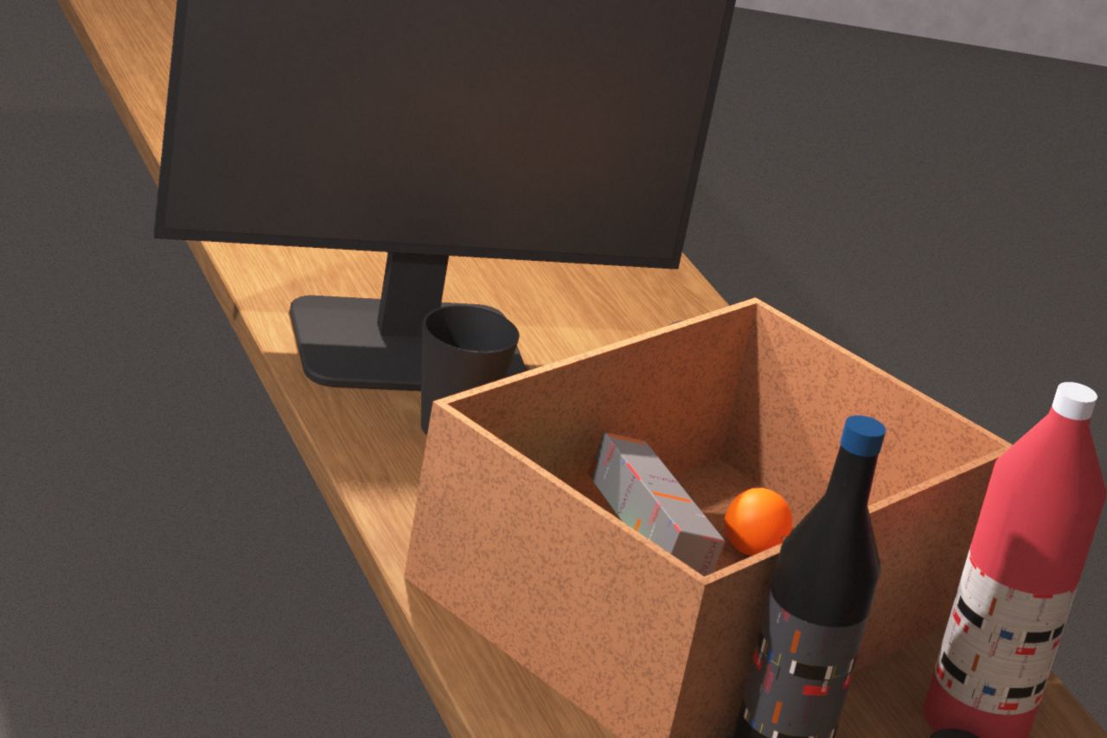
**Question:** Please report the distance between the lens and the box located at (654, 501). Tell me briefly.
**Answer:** The distance from the camera to the box located at (654, 501) is 1.99 metres.

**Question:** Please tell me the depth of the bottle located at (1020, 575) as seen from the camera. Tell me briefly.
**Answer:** Relative to the camera, the bottle located at (1020, 575) sits at a depth of 1.88 metres.

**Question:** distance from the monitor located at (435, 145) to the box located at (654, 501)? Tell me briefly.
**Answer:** The distance from the monitor located at (435, 145) to the box located at (654, 501) is 0.48 metres.

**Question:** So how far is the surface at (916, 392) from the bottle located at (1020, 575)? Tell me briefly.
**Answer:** Straight-line distance, the surface at (916, 392) to the bottle located at (1020, 575): 0.28 metres.

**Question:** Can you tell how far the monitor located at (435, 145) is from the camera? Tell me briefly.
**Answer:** Seen from the camera, the monitor located at (435, 145) lies at a depth of 2.29 metres.

